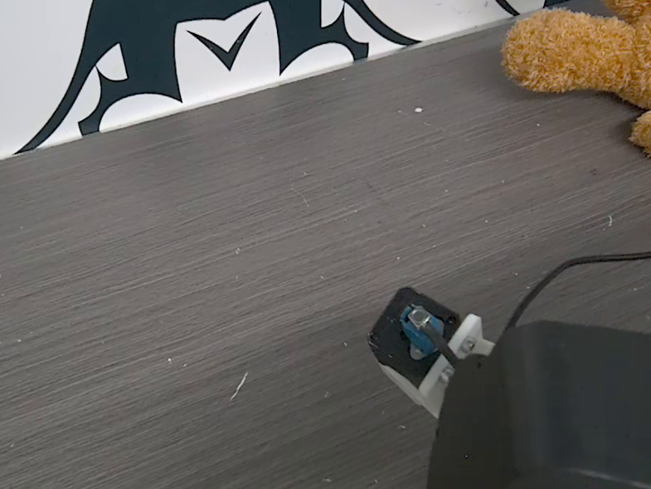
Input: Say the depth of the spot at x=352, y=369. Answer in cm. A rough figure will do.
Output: 40 centimetres
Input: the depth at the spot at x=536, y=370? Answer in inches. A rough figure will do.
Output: 5 inches
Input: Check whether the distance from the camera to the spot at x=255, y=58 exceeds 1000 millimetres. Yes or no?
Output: no
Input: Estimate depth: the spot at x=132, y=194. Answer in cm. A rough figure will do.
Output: 52 centimetres
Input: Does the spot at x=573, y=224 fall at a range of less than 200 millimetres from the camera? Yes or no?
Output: no
